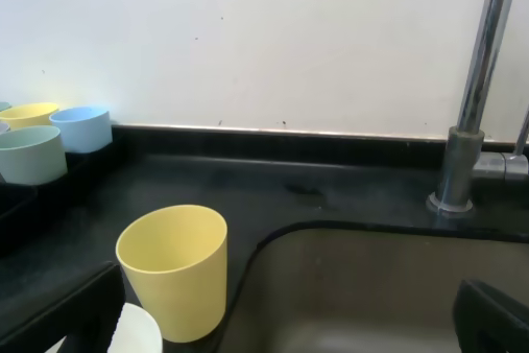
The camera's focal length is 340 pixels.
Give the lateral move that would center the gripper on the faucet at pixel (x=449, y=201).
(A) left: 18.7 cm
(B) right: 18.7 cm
(B)
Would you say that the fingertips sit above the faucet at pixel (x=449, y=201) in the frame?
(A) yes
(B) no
(B)
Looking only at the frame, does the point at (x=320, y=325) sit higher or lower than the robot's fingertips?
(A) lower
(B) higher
(A)
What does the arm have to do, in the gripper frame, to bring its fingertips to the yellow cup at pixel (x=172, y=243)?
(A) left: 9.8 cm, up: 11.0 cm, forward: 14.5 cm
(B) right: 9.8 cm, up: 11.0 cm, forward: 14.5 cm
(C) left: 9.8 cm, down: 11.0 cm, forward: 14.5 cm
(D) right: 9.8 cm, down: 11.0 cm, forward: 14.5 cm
(C)
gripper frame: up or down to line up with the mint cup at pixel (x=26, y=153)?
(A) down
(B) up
(A)
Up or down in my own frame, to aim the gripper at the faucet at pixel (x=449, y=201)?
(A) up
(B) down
(B)
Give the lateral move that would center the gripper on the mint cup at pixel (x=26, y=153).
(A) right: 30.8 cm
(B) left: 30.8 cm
(B)
